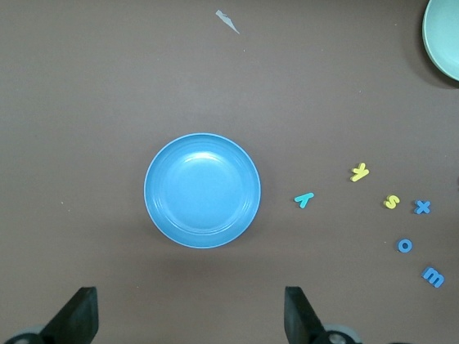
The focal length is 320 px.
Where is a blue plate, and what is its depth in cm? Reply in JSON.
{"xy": [202, 191], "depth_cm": 55.6}
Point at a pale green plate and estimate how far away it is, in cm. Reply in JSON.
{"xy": [450, 23], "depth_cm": 54.2}
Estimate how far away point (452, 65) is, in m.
0.55
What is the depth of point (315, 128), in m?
0.56
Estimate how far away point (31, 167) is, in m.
0.55
